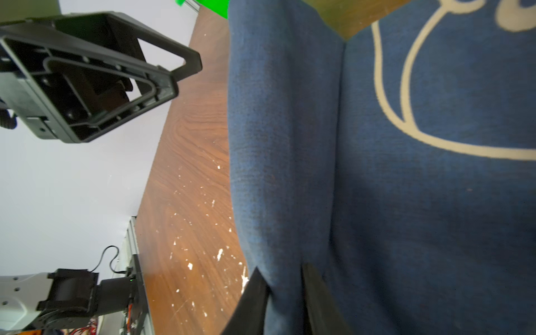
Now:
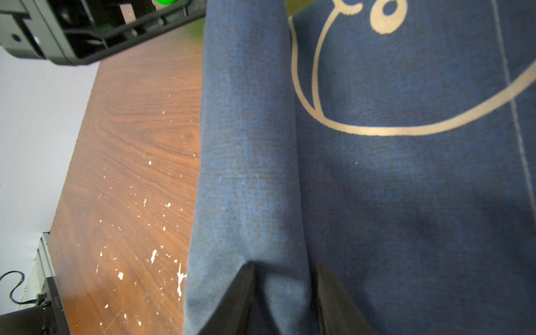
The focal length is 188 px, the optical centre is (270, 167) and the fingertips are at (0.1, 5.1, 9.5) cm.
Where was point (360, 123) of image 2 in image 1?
[479, 142]
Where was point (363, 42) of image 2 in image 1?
[483, 43]
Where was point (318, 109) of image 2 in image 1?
[410, 122]
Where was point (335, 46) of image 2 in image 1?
[440, 50]
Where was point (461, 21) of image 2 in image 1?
out of view
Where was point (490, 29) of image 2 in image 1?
out of view
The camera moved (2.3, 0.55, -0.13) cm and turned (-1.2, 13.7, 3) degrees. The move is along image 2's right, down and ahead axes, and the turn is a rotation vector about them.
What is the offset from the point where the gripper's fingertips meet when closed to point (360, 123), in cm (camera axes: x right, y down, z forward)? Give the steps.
Same point in image 1: (479, 142)
Lens distortion: small
Without the rotation = (479, 142) rotated by (1.2, -13.7, -3) degrees = (398, 135)
Parallax in x = 398 - 360 = 38 px
Pixels from centre = 398 - 270 = 128 px
Depth = (focal length × move right - pixels from centre × move ahead) / parallax = (188 × 2.3 - 128 × (-0.13)) / 38 = (432.4 - (-16.64)) / 38 = 449.04 / 38 = 11.8 cm
Right of the camera ≈ 5.7 cm
Down from the camera ≈ -2.6 cm
Offset = (right, down, depth) - fingertips = (5.7, -2.6, 11.8) - (0.1, 5.1, 9.5) = (5.6, -7.7, 2.3) cm
If I closed now, would that point be between the fingertips? no
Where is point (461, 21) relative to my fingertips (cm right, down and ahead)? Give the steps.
Same point in image 1: out of view, so can't triangulate
Depth by eye ≈ 9.2 cm
Right of the camera ≈ 9.4 cm
Down from the camera ≈ -6.7 cm
Offset = (right, down, depth) - fingertips = (9.4, -6.7, 9.2) - (0.1, 5.1, 9.5) = (9.3, -11.8, -0.3) cm
If I closed now, would that point be between the fingertips? no
